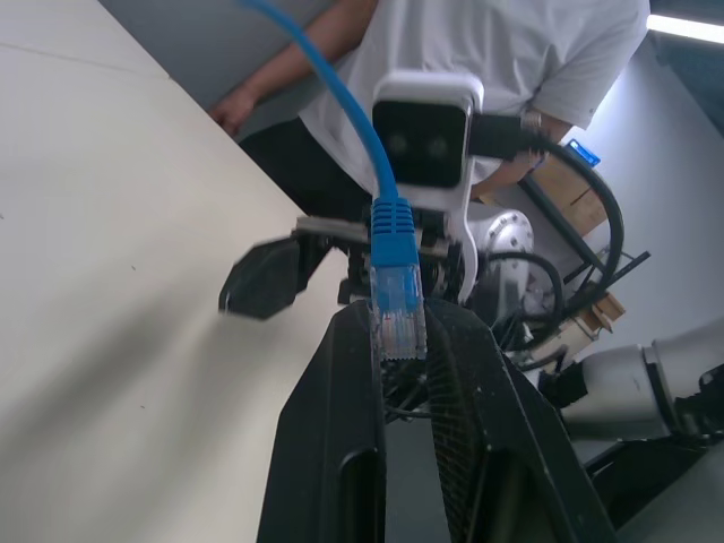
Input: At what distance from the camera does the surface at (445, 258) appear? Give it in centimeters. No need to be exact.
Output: About 20 cm.
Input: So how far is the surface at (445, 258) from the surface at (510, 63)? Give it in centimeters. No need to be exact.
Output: About 69 cm.
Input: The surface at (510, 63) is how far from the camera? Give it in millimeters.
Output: Roughly 756 mm.
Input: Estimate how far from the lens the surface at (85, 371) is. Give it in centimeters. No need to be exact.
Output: 21 cm, roughly.
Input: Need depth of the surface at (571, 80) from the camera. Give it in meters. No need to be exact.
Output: The depth is 0.77 m.
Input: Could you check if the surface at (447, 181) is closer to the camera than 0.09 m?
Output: no
